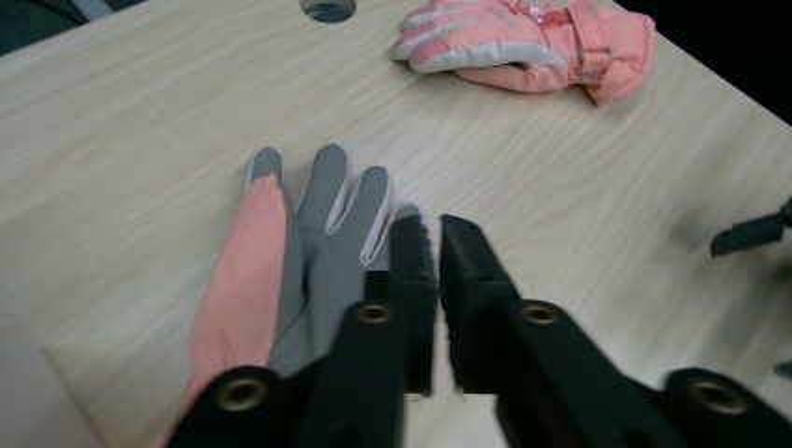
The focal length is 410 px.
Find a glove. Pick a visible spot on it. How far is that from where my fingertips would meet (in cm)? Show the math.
Where the fingertips would meet: at (432, 247), depth ~ 11.2 cm
Glove: at (518, 47), depth ~ 30.1 cm
Forward = object depth - fingertip depth = 30.1 - 11.2 = 18.9 cm
Right of the fingertips ~ 8.2 cm
Down from the fingertips ~ -13.8 cm
Total distance = sqrt(forward**2 + right**2 + down**2) = sqrt(18.9**2 + 8.2**2 + (-13.8)**2) = 24.8 cm
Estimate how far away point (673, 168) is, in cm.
33.1
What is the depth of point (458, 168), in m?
0.301
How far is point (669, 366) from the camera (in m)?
0.258
